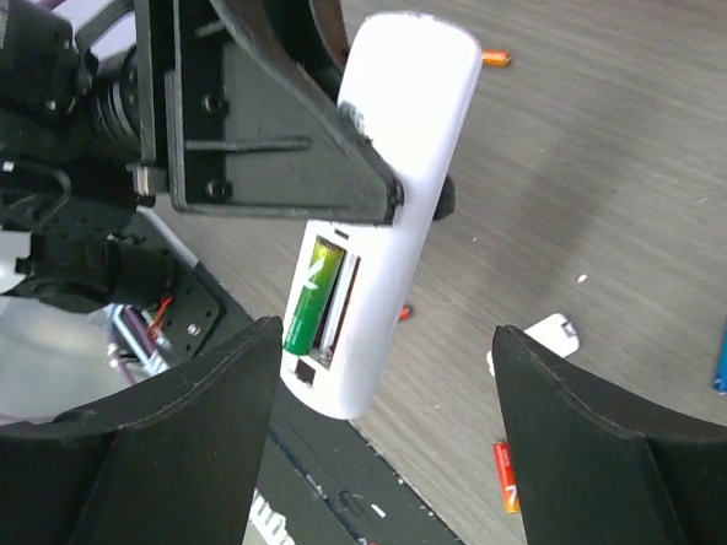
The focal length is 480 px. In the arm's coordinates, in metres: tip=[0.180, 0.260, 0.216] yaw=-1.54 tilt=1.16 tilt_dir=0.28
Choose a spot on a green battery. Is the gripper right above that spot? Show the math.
Green battery: pixel (328, 255)
Going straight down, the gripper lands at: (534, 360)
Offset right in the image ~ -0.021 m
Offset up in the image ~ 0.027 m
Image right, in the arm's axes = (cos(yaw), sin(yaw)) = (cos(-1.54), sin(-1.54)) = (0.031, -1.000)
Image up, in the arm's axes = (-sin(yaw), cos(yaw)) = (1.000, 0.031)
Move = offset right * image right + offset up * image up = -0.021 * (0.031, -1.000) + 0.027 * (1.000, 0.031) = (0.026, 0.022) m
Goal = tip + move = (0.180, 0.260) + (0.026, 0.022) = (0.206, 0.282) m
Distance to move = sqrt(0.026**2 + 0.022**2) = 0.034 m
Lined up (within 0.02 m)? 0.034 >= 0.02, so no
